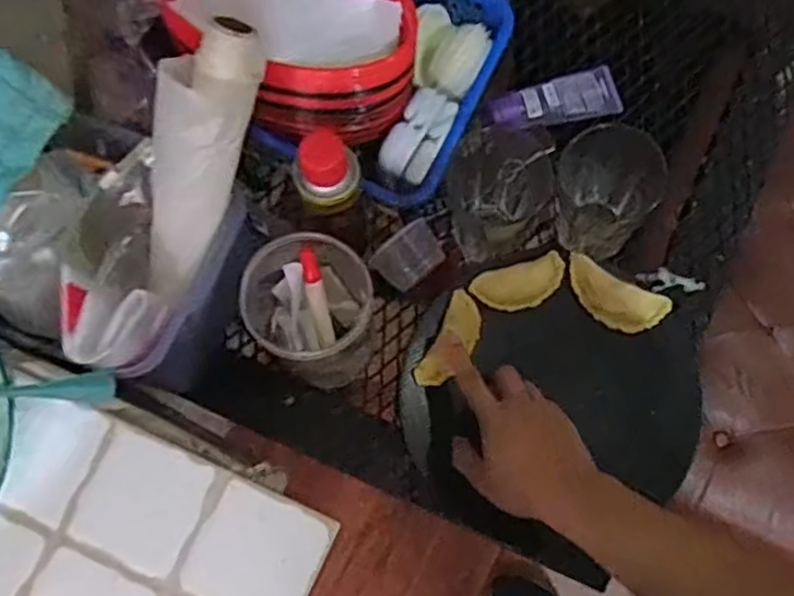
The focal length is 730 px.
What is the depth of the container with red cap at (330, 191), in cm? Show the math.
Opposite edges: (326, 128), (340, 240)
Actual size ≈ 9.5 cm
Size in the image = √((340 − 326)² + (240 − 128)²) = 113 px
Distance from the camera = focal length × actual size ÷ size in the image = 730 × 9.5 ÷ 113 = 61.4 cm
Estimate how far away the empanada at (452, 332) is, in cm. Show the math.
Opposite edges: (469, 293), (422, 386)
Actual size ≈ 9.2 cm
Size in the image = √((469 − 422)² + (386 − 293)²) = 104 px
Distance from the camera = focal length × actual size ÷ size in the image = 730 × 9.2 ÷ 104 = 64.6 cm
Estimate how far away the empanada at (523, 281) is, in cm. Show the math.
Opposite edges: (471, 294), (565, 263)
Actual size ≈ 9.2 cm
Size in the image = √((565 − 471)² + (294 − 263)²) = 99 px
Distance from the camera = focal length × actual size ÷ size in the image = 730 × 9.2 ÷ 99 = 67.8 cm
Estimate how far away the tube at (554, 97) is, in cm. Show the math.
Opposite edges: (487, 123), (616, 87)
Actual size ≈ 13.3 cm
Size in the image = √((616 − 487)² + (123 − 87)²) = 134 px
Distance from the camera = focal length × actual size ÷ size in the image = 730 × 13.3 ÷ 134 = 72.5 cm
